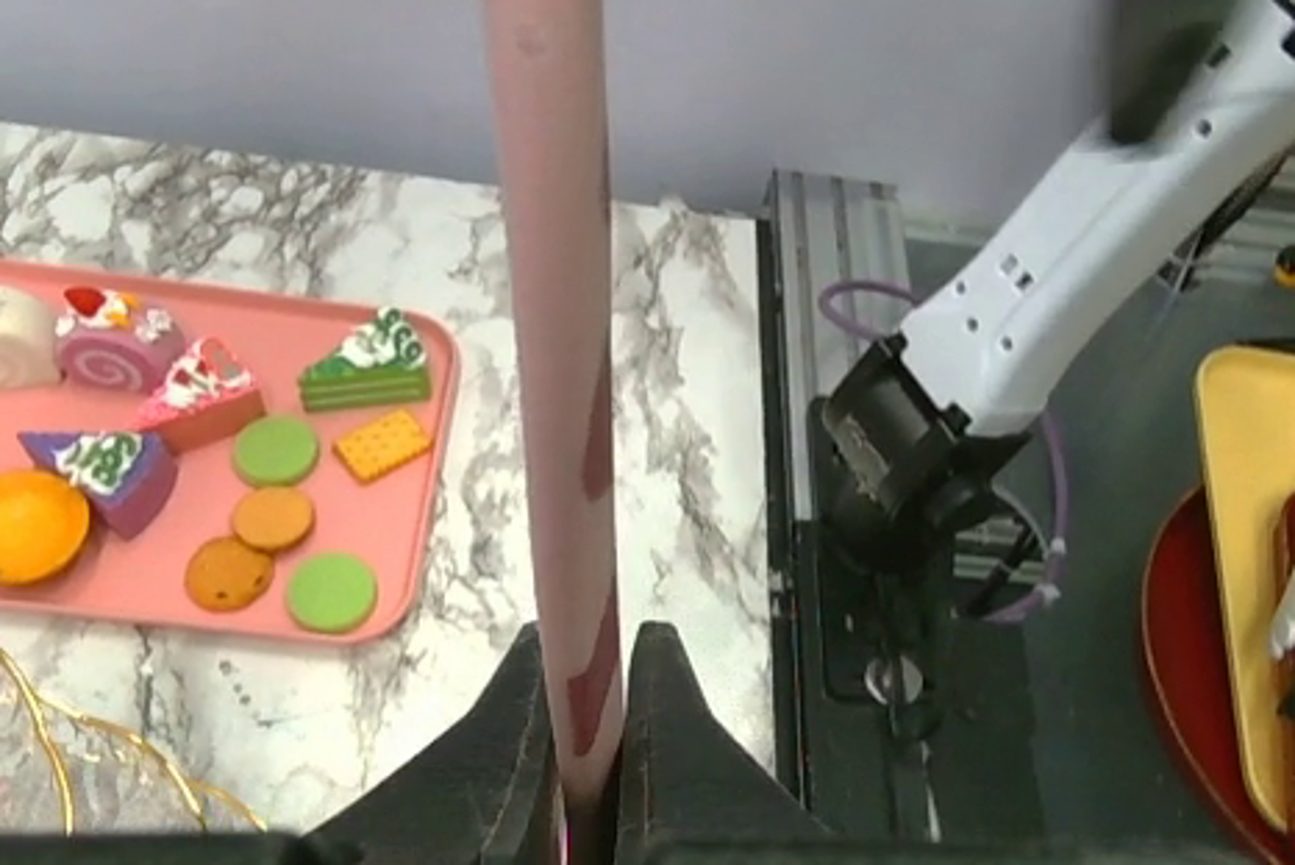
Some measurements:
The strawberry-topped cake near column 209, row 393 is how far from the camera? Approximately 0.574 m.
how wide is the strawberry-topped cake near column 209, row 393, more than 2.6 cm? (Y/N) Y.
